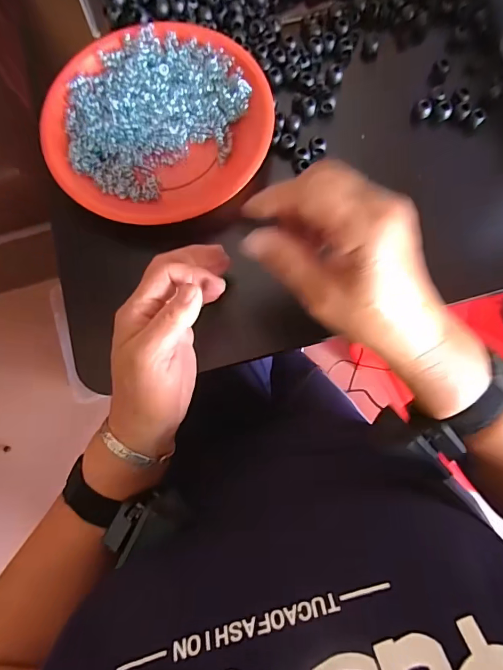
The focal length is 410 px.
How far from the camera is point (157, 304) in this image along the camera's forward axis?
0.271 meters

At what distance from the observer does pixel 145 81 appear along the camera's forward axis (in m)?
0.366

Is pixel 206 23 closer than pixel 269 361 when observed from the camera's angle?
Yes

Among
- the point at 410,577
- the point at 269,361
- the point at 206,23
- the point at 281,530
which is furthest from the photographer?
the point at 269,361

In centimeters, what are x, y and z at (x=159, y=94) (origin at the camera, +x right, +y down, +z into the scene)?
(-8.2, -21.6, 36.5)

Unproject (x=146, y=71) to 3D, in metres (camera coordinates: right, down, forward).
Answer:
(-0.095, -0.238, 0.367)

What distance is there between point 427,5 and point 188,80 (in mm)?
244

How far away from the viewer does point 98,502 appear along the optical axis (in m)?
0.278

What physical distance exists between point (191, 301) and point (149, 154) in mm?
177

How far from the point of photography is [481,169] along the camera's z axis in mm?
452

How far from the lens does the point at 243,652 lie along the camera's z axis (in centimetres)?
17.7

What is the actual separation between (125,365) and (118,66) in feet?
0.939

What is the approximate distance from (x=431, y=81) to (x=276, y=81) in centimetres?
15.0

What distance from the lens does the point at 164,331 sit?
0.835 feet

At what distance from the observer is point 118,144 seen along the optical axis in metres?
0.359

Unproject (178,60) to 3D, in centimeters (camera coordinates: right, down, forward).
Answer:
(-6.6, -24.7, 36.7)

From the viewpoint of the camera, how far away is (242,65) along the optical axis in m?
0.356

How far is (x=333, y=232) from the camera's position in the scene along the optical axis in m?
0.213

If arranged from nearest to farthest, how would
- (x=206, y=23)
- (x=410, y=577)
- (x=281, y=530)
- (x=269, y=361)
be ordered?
(x=410, y=577) < (x=281, y=530) < (x=206, y=23) < (x=269, y=361)

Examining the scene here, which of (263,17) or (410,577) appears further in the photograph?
(263,17)

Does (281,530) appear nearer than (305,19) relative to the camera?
Yes

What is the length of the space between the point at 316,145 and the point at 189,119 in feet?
0.380

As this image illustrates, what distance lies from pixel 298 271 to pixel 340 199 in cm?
4.6
